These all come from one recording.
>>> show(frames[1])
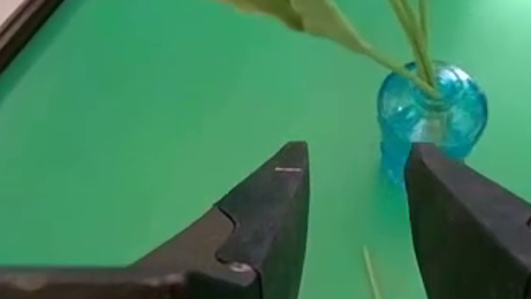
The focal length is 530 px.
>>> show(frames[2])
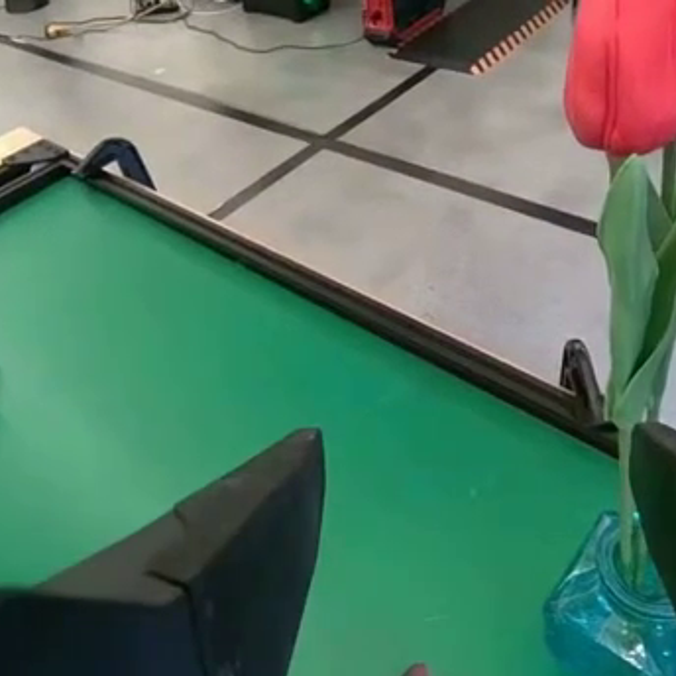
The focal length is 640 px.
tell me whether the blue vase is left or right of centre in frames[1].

right

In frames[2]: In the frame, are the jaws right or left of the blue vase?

left

